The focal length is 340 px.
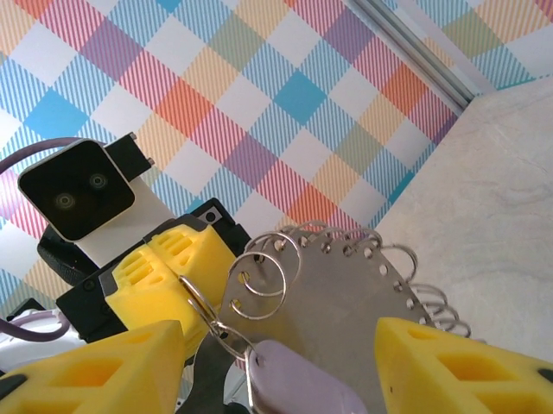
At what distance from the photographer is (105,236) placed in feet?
0.591

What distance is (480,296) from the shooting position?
409mm

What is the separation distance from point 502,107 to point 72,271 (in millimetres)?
727

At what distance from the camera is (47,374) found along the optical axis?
6.4 centimetres

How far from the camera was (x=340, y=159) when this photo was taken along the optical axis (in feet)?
2.511

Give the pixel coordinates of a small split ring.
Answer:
(206, 310)

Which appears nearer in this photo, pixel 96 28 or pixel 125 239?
pixel 125 239

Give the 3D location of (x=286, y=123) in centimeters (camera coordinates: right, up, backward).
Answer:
(3.0, 18.3, -73.6)

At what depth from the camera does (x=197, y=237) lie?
13.9cm

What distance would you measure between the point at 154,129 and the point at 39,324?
1.414ft

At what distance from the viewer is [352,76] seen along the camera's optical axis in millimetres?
750

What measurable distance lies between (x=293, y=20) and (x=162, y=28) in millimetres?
269

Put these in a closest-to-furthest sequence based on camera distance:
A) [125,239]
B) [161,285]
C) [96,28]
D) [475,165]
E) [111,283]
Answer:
[161,285] < [111,283] < [125,239] < [475,165] < [96,28]

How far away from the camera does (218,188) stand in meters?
0.725

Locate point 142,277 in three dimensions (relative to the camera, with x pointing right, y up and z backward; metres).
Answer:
(-0.052, -0.028, -0.136)

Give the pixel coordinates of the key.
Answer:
(294,390)

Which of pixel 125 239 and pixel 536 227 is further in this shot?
pixel 536 227

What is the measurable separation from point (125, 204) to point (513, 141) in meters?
0.598

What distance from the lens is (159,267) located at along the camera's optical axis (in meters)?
0.130
